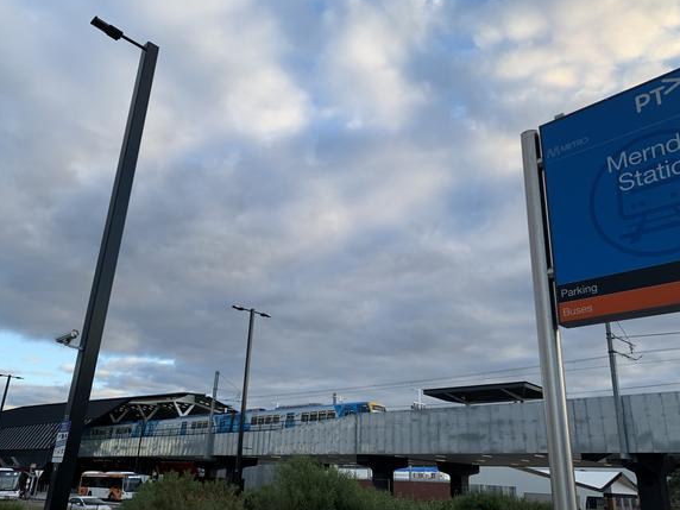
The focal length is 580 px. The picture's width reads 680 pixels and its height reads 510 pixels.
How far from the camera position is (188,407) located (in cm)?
7161

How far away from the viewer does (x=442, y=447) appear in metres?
37.5

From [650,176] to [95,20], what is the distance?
902cm

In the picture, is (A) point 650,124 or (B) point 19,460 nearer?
(A) point 650,124

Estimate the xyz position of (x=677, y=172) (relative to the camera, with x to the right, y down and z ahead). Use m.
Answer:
(3.16, -0.77, 5.56)

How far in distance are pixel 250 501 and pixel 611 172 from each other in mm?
8305

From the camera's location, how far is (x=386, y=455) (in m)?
42.7

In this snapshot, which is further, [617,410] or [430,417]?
[430,417]

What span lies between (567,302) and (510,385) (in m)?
32.3

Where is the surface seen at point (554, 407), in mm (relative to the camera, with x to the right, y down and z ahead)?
(2100, 1493, 5758)

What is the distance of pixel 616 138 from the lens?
605 centimetres

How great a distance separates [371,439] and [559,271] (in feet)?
124

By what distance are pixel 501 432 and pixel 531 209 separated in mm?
31297

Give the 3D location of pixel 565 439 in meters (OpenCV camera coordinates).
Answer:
(2.14, 1.75, 5.59)

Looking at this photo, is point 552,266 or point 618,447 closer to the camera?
point 552,266

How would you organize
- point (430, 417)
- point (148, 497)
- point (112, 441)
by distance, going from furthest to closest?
point (112, 441)
point (430, 417)
point (148, 497)

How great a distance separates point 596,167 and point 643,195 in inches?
25.1

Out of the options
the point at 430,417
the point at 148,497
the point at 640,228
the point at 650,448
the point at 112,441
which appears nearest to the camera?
the point at 640,228

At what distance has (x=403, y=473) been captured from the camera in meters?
71.5

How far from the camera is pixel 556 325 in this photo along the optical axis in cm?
613

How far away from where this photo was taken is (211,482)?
11435mm

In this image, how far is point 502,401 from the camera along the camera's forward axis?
4180 centimetres

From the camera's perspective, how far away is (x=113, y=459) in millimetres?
73733
